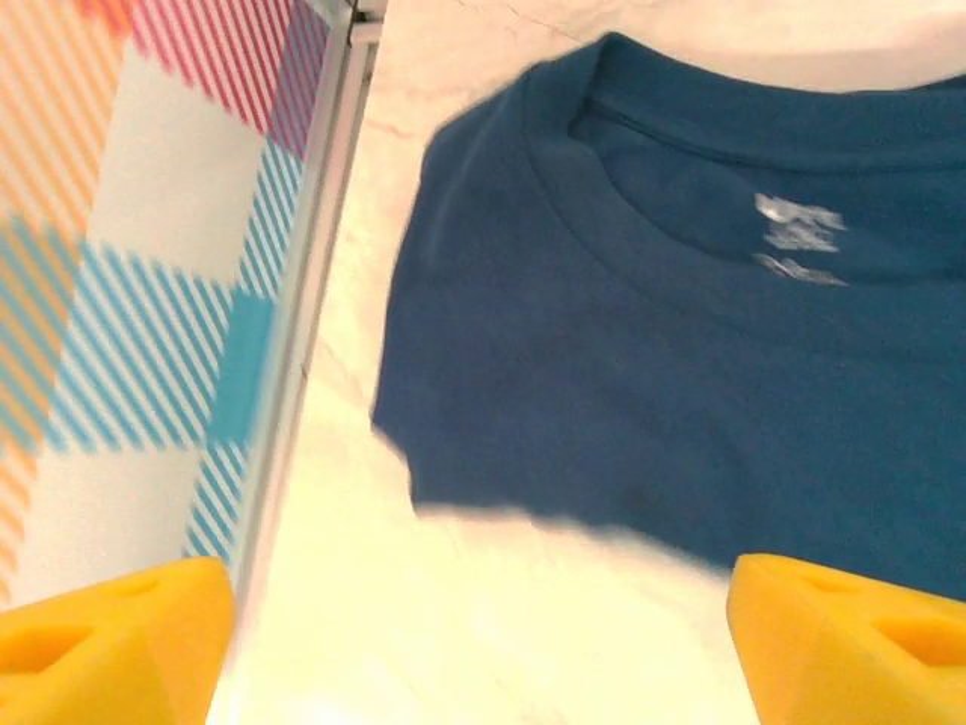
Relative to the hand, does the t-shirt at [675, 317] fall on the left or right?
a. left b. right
b
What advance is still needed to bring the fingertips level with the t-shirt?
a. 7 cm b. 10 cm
b
